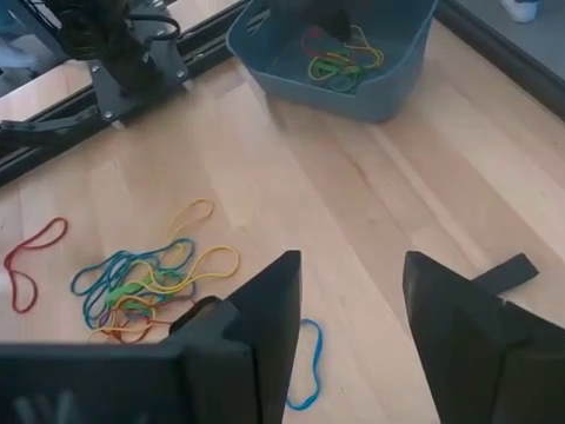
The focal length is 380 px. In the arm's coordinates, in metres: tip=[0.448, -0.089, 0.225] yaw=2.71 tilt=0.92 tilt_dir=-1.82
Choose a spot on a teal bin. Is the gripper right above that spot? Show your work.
Teal bin: pixel (392, 21)
Where the gripper would land: (401, 379)
Offset right in the picture ~ 0.035 m, after correcting for the viewing angle (in raw pixels, the point is left of the landing spot)
Offset up in the picture ~ 0.373 m
Picture right, in the arm's axes = (cos(yaw), sin(yaw)) = (cos(2.71), sin(2.71)) = (-0.908, 0.418)
Picture up, in the arm's axes = (-sin(yaw), cos(yaw)) = (-0.418, -0.908)
Move = offset right * picture right + offset up * picture up = 0.035 * (-0.908, 0.418) + 0.373 * (-0.418, -0.908) = (-0.188, -0.324) m
New position = tip + move = (0.448, -0.089) + (-0.188, -0.324) = (0.260, -0.413) m
Distance to move = sqrt((-0.188)**2 + (-0.324)**2) = 0.375 m
Lined up (within 0.02 m)? 0.375 >= 0.02, so no
